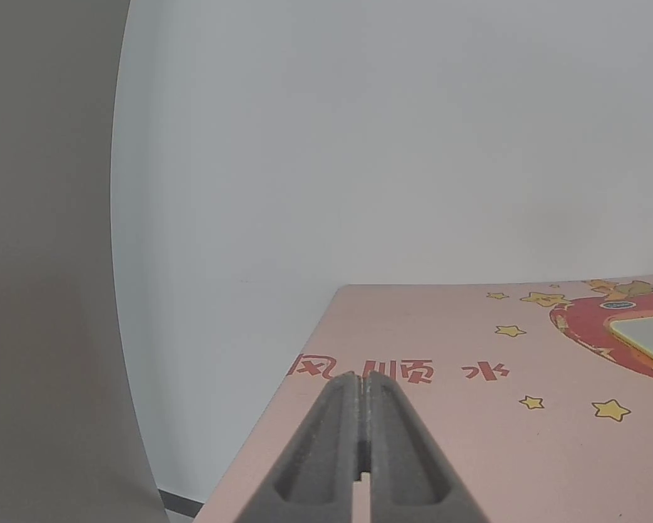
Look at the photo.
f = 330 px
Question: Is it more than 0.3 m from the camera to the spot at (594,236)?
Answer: yep

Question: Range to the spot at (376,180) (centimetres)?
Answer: 56.3 cm

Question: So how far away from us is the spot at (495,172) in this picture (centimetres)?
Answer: 52.7 cm

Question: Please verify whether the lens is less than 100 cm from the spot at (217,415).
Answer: yep

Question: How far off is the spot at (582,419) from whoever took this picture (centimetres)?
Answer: 18.0 cm

